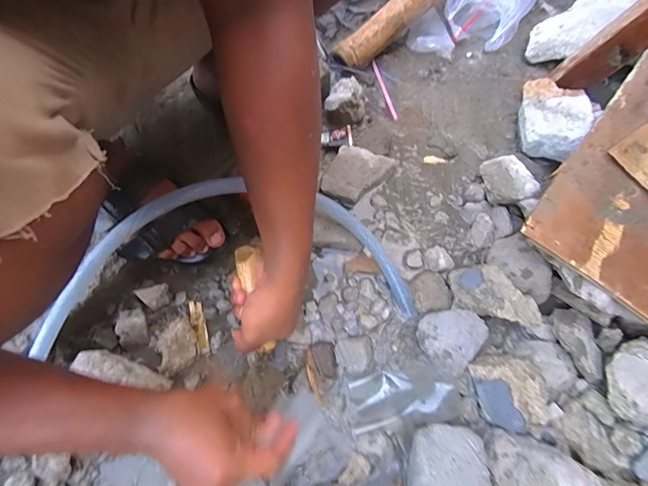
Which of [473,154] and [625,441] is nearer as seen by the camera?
[625,441]

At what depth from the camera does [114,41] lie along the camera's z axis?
26.9 centimetres

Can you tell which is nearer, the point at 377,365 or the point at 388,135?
the point at 377,365

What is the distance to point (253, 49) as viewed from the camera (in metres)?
0.23

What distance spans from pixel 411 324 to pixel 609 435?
0.24m

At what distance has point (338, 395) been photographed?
0.42 metres

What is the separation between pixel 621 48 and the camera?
57.2cm

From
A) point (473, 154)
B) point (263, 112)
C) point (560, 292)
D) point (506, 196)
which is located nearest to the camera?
point (263, 112)

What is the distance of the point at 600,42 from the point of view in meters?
0.59

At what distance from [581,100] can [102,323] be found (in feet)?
2.69

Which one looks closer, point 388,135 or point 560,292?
point 560,292

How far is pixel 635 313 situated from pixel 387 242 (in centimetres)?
29.8

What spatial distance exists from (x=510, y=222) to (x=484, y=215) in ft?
0.16

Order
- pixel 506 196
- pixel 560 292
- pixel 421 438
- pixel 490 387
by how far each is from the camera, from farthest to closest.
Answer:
pixel 506 196, pixel 560 292, pixel 490 387, pixel 421 438

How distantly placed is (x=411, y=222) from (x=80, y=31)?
1.457ft

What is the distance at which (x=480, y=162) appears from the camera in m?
0.57

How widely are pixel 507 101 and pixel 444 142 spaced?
169mm

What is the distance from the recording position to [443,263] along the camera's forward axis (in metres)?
0.48

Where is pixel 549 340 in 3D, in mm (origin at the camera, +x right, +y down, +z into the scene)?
(296, 128, 437)

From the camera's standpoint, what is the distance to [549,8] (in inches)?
30.11

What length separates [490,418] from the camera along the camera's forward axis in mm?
409

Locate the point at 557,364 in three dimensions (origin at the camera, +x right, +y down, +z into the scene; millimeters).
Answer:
(292, 151, 417)

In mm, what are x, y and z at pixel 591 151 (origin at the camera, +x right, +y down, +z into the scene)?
(380, -131, 467)
